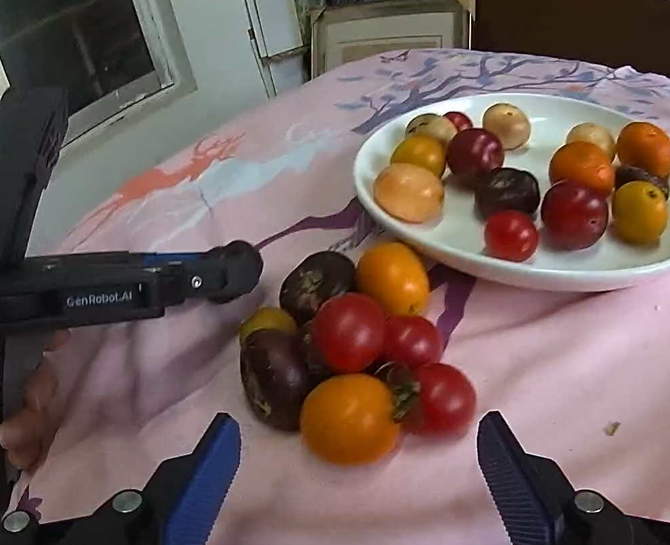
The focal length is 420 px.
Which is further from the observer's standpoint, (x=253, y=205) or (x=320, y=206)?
(x=253, y=205)

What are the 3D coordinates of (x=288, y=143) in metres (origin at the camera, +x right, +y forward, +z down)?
(-0.049, 0.416, -0.134)

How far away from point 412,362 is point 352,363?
25 millimetres

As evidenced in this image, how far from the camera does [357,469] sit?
0.15 m

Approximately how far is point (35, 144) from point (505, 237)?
0.22m

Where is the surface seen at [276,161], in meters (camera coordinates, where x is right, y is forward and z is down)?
(-0.057, 0.389, -0.107)

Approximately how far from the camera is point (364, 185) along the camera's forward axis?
25.8 cm

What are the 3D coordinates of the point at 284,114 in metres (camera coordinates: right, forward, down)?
(-0.067, 0.508, -0.205)

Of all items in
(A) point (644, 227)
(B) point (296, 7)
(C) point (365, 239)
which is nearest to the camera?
(A) point (644, 227)

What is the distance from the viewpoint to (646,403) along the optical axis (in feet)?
0.44

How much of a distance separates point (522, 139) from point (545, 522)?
0.994 feet

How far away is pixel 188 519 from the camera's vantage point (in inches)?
2.91

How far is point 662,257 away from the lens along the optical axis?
0.600ft

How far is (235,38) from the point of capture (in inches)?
51.61

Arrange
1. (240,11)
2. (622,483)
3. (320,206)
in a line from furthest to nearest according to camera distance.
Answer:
(240,11)
(320,206)
(622,483)

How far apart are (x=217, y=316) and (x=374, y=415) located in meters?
0.14

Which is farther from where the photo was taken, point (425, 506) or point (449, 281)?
point (449, 281)

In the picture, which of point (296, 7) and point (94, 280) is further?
point (296, 7)

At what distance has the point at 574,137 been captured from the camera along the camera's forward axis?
0.27 metres

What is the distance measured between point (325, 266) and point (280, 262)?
5.7 cm

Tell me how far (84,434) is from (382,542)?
0.16 m

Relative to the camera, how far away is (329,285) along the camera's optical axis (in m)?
0.21

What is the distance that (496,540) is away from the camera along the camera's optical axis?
0.11 metres
